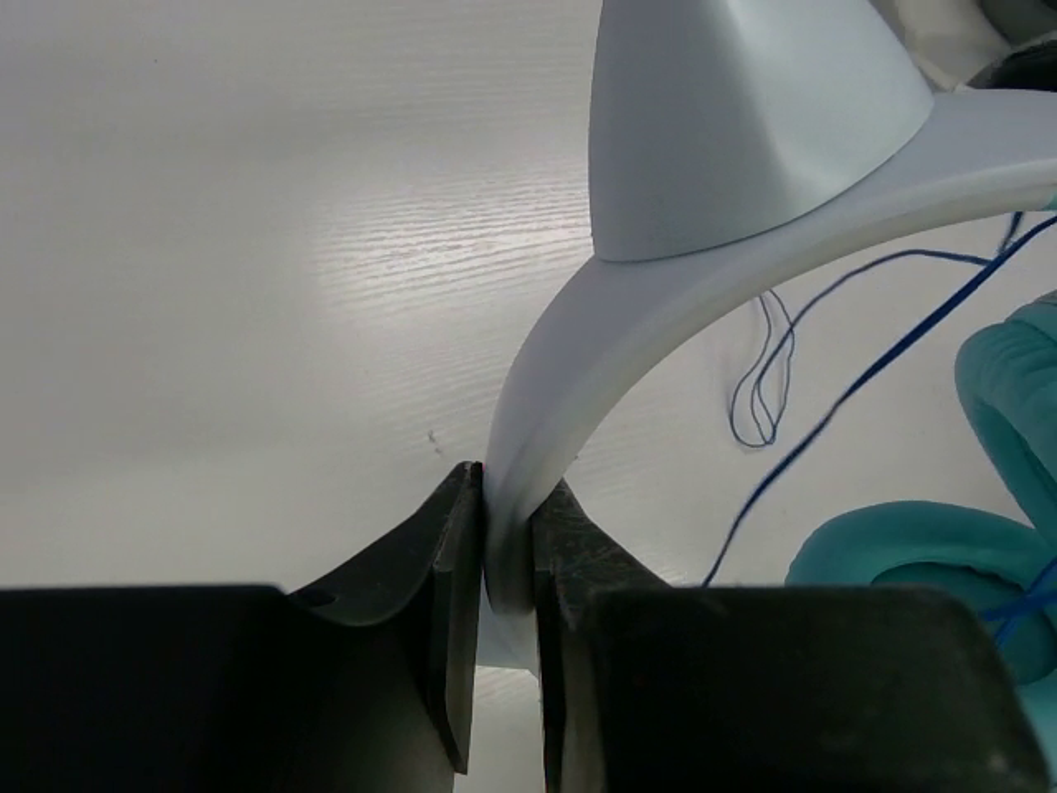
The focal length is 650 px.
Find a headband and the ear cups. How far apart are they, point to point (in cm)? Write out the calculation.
Headband: pixel (661, 314), depth ~ 8.9 cm
Ear cups: pixel (925, 562), depth ~ 18.1 cm
Gap across the image ~ 10.9 cm
Depth gap = 18.1 - 8.9 = 9.2 cm
Straight-line distance = sqrt(gap across the image**2 + depth gap**2) = sqrt(10.9**2 + 9.2**2) = 14.3 cm
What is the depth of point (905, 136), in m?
0.081
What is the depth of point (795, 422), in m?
0.391
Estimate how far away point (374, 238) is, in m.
0.320
